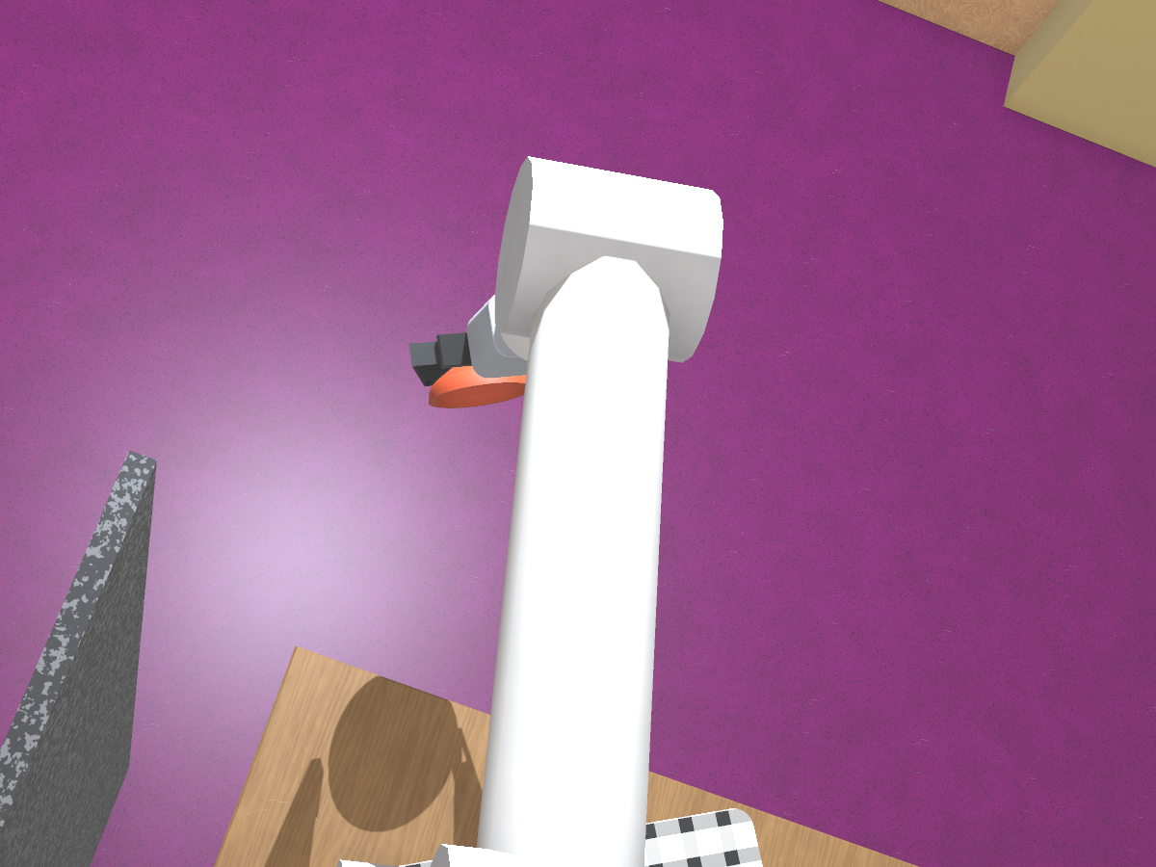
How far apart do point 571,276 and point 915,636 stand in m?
1.597

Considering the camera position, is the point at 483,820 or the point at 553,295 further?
the point at 553,295

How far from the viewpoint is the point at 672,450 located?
2.616m

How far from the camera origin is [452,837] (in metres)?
1.554

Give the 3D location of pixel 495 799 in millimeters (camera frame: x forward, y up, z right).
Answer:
(924, -177, -40)

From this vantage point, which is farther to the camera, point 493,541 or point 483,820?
point 493,541

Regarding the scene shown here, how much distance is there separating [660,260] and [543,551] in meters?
0.220

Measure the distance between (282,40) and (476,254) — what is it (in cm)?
41.7

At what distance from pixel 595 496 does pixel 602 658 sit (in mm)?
99

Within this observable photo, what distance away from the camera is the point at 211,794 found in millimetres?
2309

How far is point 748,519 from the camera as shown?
2606 mm

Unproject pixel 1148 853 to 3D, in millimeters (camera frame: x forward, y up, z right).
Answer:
(2568, -565, 769)

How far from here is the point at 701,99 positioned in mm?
2832

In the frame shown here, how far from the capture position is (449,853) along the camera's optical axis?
878 mm

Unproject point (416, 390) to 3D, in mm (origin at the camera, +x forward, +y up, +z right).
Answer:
(2559, 58, -217)

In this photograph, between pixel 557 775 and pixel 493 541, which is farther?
pixel 493 541

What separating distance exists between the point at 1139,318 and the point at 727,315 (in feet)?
2.146

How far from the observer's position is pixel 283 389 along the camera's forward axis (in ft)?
8.253

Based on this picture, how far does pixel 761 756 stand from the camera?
248.9cm

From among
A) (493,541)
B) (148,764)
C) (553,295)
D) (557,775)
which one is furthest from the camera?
(493,541)

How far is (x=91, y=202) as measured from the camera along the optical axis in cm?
254.6

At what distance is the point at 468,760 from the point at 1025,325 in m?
1.516

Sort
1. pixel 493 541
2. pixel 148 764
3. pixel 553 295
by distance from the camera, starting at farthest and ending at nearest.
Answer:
pixel 493 541 > pixel 148 764 > pixel 553 295
